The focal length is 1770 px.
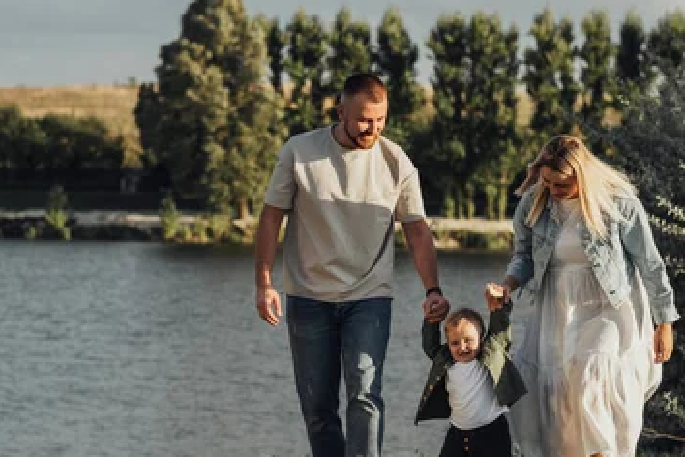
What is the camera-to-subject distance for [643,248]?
9.27m

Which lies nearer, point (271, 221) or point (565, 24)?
point (271, 221)

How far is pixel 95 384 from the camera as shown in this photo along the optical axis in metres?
30.5

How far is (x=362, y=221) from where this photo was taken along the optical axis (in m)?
9.35

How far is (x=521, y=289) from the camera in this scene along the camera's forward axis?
9604mm

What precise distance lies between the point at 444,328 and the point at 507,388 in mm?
475

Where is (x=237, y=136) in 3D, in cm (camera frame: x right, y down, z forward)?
(-423, -368, 7110)

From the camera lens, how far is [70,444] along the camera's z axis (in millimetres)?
24010

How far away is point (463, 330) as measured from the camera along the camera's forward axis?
9.25 m

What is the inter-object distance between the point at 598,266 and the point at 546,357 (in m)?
0.59

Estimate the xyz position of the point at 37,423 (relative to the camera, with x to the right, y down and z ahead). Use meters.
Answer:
(-4.47, 2.85, 25.88)

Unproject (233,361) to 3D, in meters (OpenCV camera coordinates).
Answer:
(-2.10, 2.54, 33.90)

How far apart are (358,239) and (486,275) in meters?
46.6

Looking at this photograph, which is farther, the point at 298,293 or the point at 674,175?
the point at 674,175

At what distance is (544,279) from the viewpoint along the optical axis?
30.8 feet

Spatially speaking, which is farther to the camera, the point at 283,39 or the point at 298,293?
the point at 283,39

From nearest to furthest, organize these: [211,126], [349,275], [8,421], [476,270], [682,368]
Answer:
[349,275], [682,368], [8,421], [476,270], [211,126]

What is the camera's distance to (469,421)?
9.37 metres

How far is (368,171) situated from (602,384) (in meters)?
1.66

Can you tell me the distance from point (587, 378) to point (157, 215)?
66.5 m

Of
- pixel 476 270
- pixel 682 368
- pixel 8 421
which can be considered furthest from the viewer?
pixel 476 270

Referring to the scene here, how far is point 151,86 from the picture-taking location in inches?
2901

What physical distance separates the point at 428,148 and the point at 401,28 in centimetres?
556
